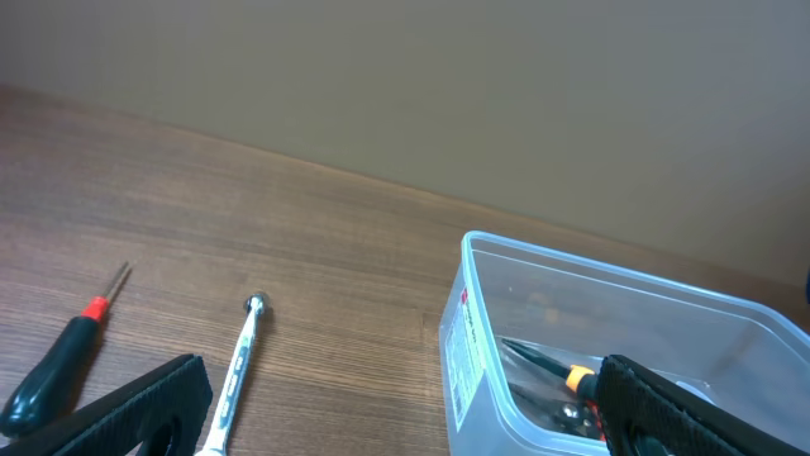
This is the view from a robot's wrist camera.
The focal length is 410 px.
shift to point the jaws at the screwdriver @ x=41, y=397 (centimeters; positive means right and down) = (-19, 10)
